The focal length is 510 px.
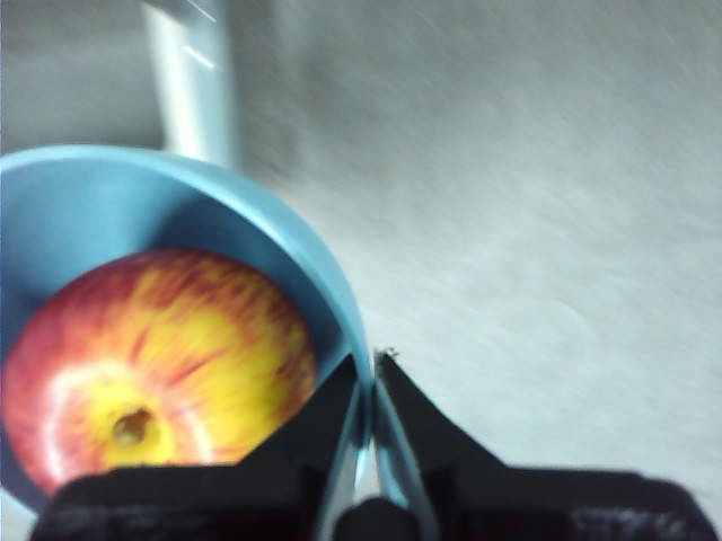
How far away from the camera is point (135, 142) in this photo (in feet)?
0.969

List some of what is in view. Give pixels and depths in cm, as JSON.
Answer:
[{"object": "blue bowl", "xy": [102, 203], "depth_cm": 14.2}, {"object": "red-yellow apple", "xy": [159, 360], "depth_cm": 11.7}]

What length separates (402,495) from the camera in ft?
0.287

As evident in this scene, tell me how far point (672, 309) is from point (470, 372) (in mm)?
105

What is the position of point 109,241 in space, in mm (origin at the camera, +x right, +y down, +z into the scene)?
(-76, -8, 150)

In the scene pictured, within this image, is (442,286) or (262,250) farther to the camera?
(442,286)

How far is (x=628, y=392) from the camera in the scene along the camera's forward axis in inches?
10.42

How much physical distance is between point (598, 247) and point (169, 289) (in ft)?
0.675

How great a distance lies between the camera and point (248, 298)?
0.130 metres

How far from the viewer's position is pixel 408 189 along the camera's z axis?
266 mm

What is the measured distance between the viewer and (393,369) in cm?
11.8

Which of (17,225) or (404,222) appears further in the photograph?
(404,222)

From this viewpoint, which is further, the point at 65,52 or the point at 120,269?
the point at 65,52

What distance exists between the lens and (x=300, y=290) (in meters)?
0.149

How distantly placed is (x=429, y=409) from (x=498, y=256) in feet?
0.581

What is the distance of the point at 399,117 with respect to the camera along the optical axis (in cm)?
25.9

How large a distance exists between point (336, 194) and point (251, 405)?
172mm

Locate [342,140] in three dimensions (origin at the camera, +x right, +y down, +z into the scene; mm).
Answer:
(-15, -68, 268)
